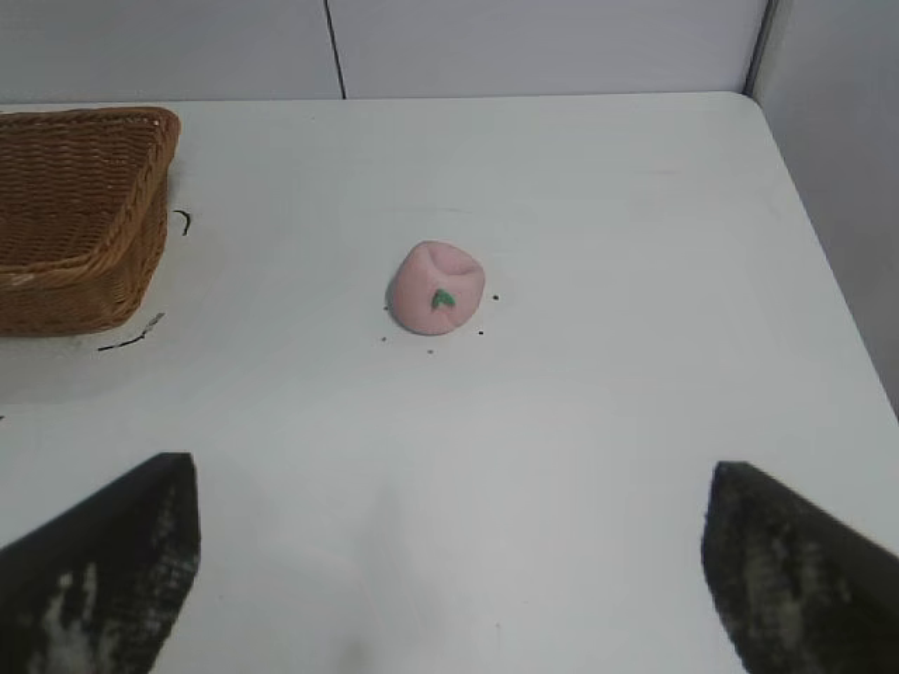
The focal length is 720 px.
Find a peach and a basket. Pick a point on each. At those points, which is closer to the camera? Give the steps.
Peach: at (438, 281), depth ≈ 46.2 cm
Basket: at (82, 172), depth ≈ 57.6 cm
Depths: 46.2 < 57.6
Answer: peach
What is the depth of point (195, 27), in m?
0.663
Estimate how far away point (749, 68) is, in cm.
67.6
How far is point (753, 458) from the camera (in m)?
0.407
